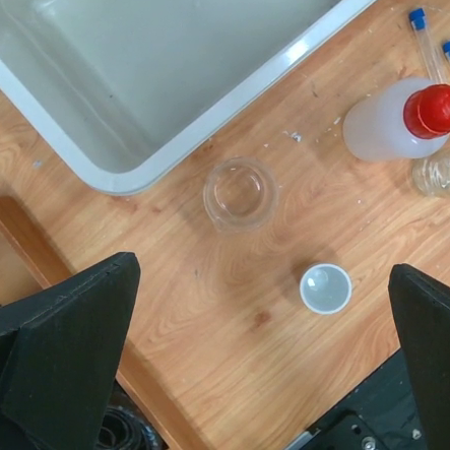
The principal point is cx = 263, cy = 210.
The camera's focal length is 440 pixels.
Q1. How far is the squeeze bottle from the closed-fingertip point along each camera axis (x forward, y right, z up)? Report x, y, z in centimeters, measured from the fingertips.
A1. (15.5, 9.4, 7.8)

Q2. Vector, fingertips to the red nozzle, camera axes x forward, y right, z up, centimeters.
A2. (12.2, 10.7, 7.8)

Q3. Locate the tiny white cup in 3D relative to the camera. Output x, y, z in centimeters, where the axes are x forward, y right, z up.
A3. (39.4, 5.6, -6.4)

